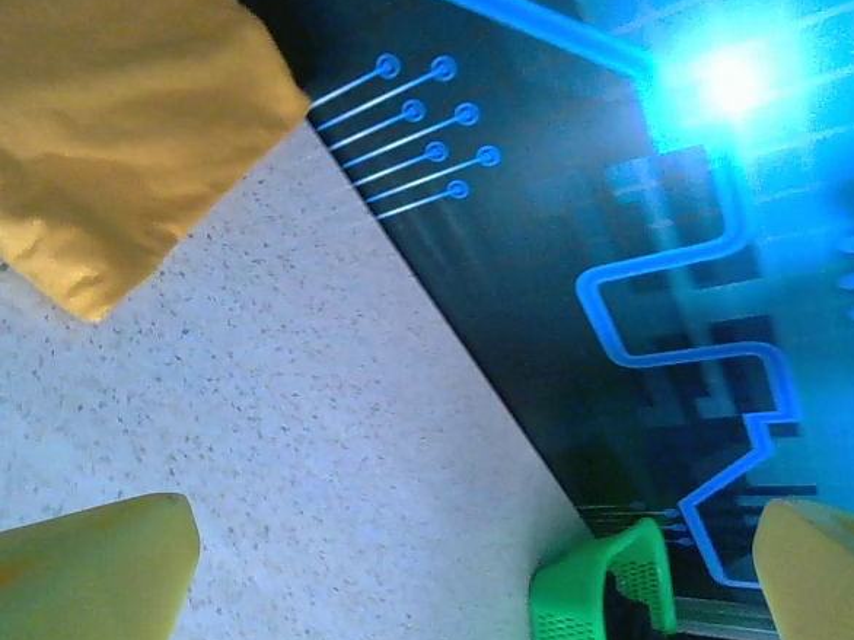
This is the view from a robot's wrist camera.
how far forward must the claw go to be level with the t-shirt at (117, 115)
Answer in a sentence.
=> In the gripper's forward direction, the gap from the tips to the t-shirt measures 233 mm.
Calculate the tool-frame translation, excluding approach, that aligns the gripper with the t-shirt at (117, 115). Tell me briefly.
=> Go 185 mm left and 34 mm up.
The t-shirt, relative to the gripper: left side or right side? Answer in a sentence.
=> Horizontally, the t-shirt is offset from the gripper to the left.
